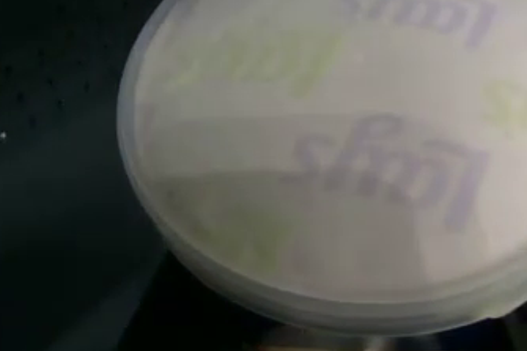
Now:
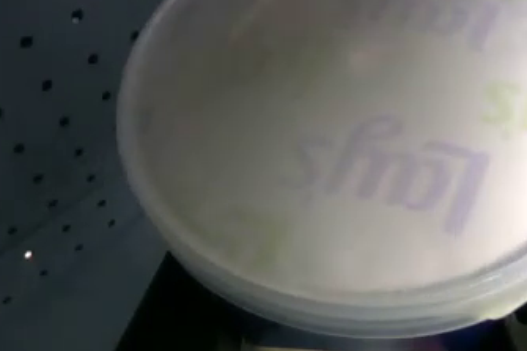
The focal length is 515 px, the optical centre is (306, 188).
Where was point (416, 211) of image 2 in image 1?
moved
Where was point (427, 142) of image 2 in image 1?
moved
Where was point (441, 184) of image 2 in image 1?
moved
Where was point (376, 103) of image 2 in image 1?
moved
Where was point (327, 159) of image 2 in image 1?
moved
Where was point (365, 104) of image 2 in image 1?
moved
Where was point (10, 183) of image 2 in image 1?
out of view
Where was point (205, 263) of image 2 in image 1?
on the gripper
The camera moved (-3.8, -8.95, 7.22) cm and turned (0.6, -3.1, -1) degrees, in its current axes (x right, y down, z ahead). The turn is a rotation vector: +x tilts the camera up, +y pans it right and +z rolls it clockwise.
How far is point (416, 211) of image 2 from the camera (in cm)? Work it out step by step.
Same point in image 1: it moved, so can't triangulate
Depth by eye ≈ 6.3 cm
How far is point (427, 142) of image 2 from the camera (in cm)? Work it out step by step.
Same point in image 1: it moved, so can't triangulate
Depth by eye ≈ 6.6 cm
